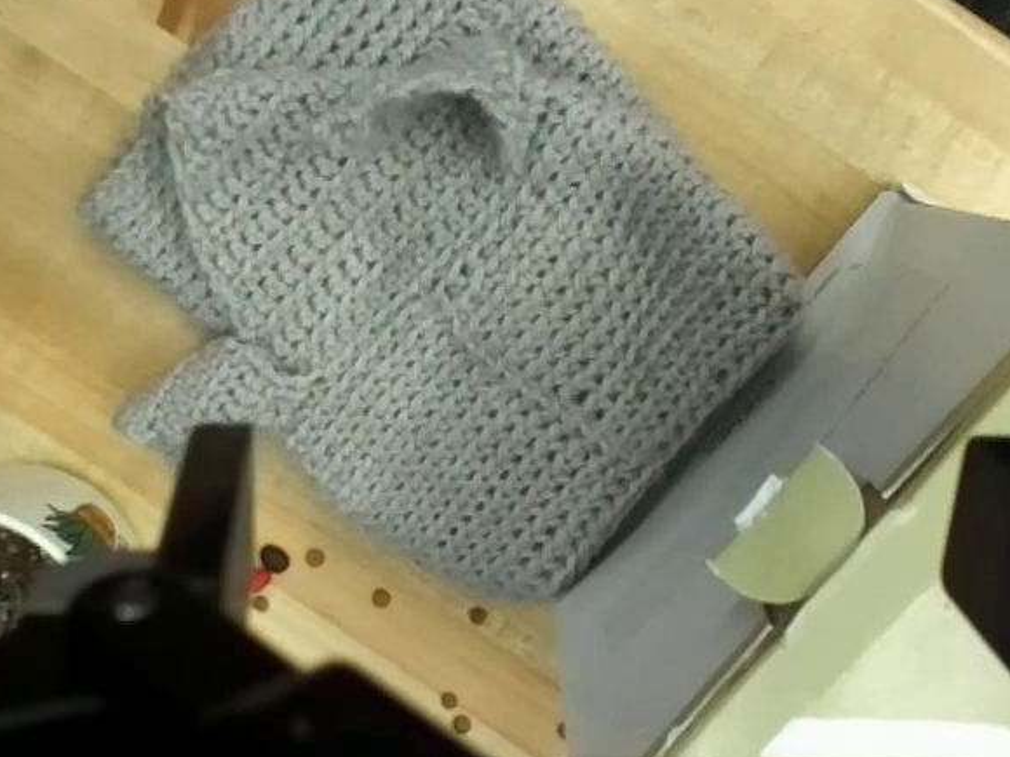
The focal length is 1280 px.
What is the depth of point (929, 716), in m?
0.240
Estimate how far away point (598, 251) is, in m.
0.358
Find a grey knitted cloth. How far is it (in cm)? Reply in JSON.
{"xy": [406, 190], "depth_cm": 37.1}
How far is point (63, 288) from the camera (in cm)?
41.3
